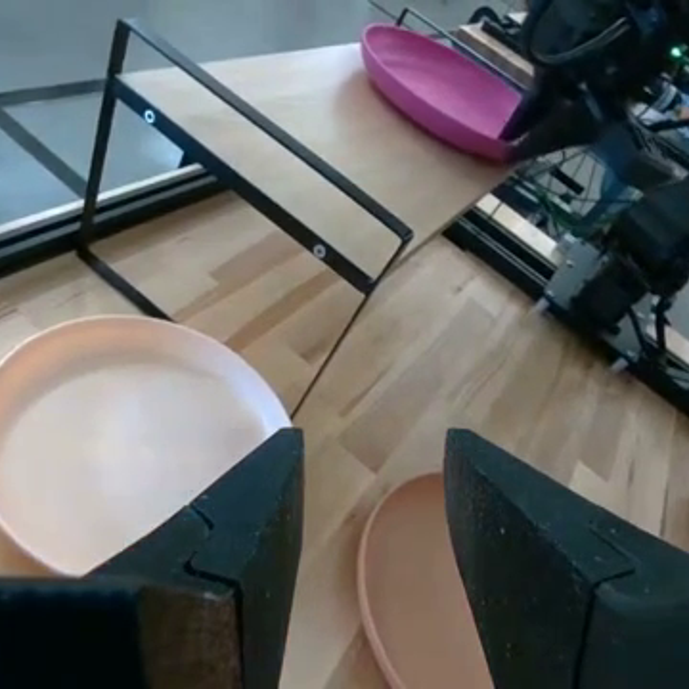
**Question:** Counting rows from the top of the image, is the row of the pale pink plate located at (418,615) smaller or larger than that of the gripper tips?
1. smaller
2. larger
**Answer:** 2

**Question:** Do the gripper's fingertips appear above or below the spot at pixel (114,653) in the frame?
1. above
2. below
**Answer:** 1

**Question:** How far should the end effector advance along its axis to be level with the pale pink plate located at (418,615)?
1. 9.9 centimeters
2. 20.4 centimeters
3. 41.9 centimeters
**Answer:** 2

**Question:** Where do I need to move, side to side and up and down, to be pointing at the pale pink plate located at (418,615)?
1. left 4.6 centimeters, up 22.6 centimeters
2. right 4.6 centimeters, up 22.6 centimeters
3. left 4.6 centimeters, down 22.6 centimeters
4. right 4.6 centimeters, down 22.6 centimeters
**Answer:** 4

